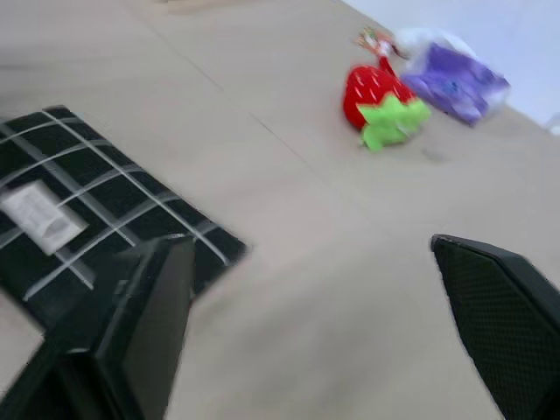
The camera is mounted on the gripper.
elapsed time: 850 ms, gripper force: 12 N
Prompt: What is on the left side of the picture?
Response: It is a dark, folded-looking cloth with a pale grid pattern and a white label.

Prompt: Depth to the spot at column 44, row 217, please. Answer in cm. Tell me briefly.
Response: Somewhere near 22.7 cm.

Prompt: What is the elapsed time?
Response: The elapsed time is 850 ms.

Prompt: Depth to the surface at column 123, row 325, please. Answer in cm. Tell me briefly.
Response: About 5.7 cm.

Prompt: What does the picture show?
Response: A blurry view between two black gripper fingers shows a pale surface with a dark checked cloth, a red strawberry-like item with a bright green part, and a purple and white item near the far edge.

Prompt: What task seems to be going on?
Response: A gripper seems to be moving over a surface with a few items on it, perhaps to pick one up.

